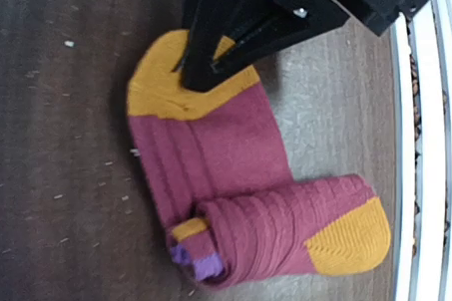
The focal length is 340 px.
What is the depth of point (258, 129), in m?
0.170
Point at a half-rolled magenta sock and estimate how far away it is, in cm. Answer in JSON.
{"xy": [239, 223], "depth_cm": 14.2}
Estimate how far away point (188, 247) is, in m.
0.133
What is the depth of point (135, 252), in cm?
15.8
